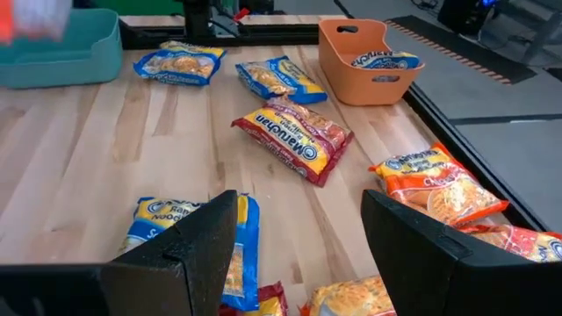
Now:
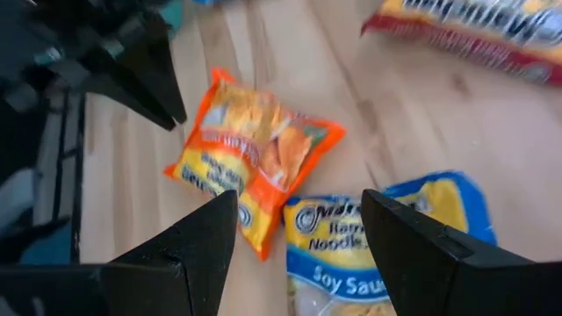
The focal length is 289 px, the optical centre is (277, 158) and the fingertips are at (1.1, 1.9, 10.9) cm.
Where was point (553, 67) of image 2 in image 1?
[308, 171]
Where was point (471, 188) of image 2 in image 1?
[255, 203]
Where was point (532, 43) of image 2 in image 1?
[301, 157]
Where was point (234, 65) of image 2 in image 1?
[143, 119]
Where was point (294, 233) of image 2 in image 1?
[144, 212]
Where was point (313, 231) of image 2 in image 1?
[158, 211]
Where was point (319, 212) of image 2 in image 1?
[167, 203]
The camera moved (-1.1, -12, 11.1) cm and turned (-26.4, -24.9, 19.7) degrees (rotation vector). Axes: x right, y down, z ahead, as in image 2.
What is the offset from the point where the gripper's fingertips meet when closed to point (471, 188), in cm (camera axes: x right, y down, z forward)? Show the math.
Same point in image 1: (255, 203)
Lens distortion: small
With the camera's turn undone = (255, 203) rotated by (26.4, 24.9, -19.7) degrees = (380, 47)
Parallax in y = 47 - 188 = -141 px
Pixels from centre = 47 - 158 = -111 px
Depth = (focal length * move down - pixels from centre * move ahead) / parallax = (289 * (-12) - (-111) * 11.1) / (-141) = (-3468 - (-1232.1)) / (-141) = -2235.9 / (-141) = 15.9 cm
Right of the camera = (x - centre x) * depth / focal length = (471 - 277) * 15.9 / 289 = 10.7 cm
Down from the camera = (y - centre y) * depth / focal length = (188 - 158) * 15.9 / 289 = 1.7 cm
From the fingertips = (right, down, depth) - fingertips = (10.7, 1.7, 15.9) - (1.1, 1.9, 10.9) = (9.6, -0.2, 5.0) cm
Between the fingers? no
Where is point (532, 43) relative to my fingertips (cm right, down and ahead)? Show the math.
Same point in image 1: (301, 157)
Lens distortion: small
With the camera's turn undone = (301, 157) rotated by (26.4, 24.9, -19.7) degrees = (424, -36)
Parallax in x = 424 - 532 = -108 px
Pixels from centre = 424 - 277 = 147 px
Depth = (focal length * move right - pixels from centre * move ahead) / parallax = (289 * (-1.1) - 147 * 11.1) / (-108) = (-317.9 - 1631.7) / (-108) = -1949.6 / (-108) = 18.1 cm
Right of the camera: about 16.2 cm
Down from the camera: about -7.3 cm
From the fingertips = (right, down, depth) - fingertips = (16.2, -7.3, 18.1) - (1.1, 1.9, 10.9) = (15.1, -9.2, 7.2) cm
Between the fingers? no
